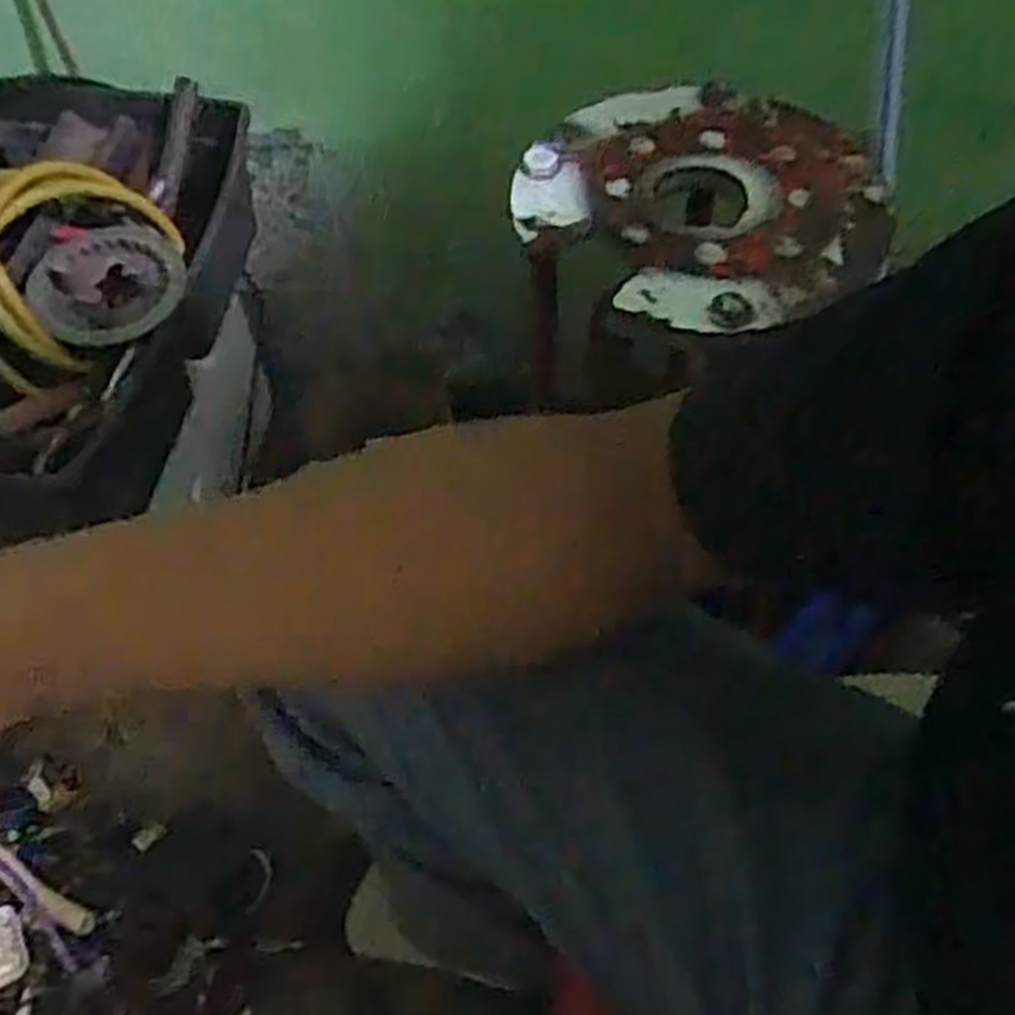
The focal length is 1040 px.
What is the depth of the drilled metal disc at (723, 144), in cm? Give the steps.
Edge pixels: (520, 158), (888, 259)
Physical size ≈ 21.2 cm
Apparent size = √((888 − 520)² + (259 − 158)²) = 382 px
Depth = focal length × physical size / apparent size = 1040 × 21.2 / 382 = 57.7 cm
